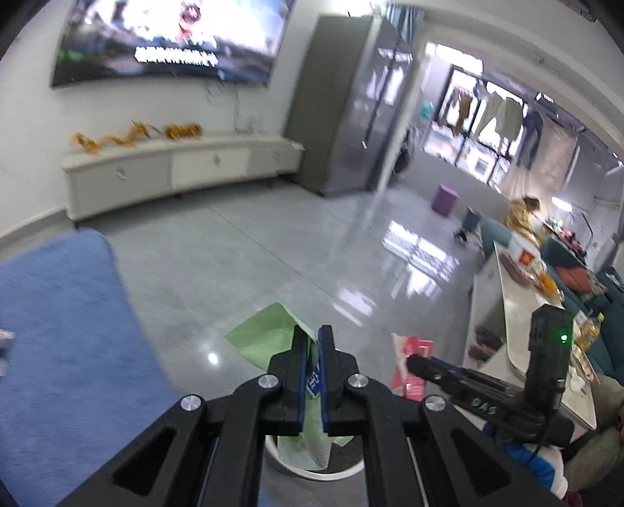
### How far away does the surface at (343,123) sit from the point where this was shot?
~5.9 ft

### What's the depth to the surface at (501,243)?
~5.9 ft

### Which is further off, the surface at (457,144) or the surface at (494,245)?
the surface at (457,144)

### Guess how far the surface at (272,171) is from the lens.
~6.3 ft

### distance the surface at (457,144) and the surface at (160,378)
~13.9 ft

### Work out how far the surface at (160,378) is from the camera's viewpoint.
~0.7 ft

